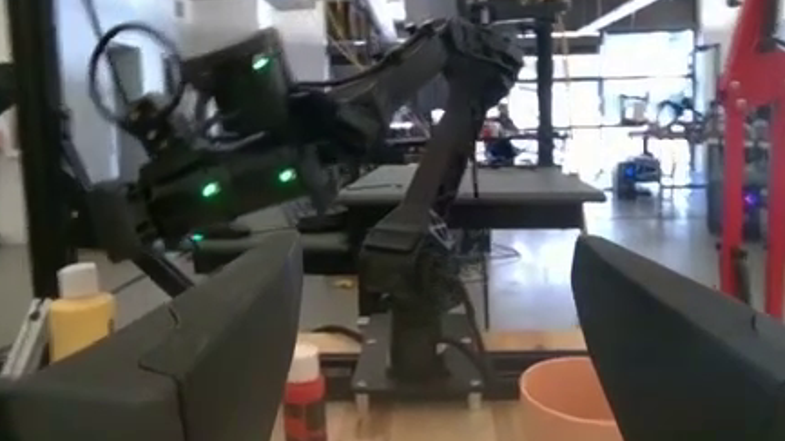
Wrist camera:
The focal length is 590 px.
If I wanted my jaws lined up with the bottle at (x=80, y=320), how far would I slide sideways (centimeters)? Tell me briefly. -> Approximately 25.8 cm left.
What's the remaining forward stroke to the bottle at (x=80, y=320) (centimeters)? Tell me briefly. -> About 29.6 cm, forward only.
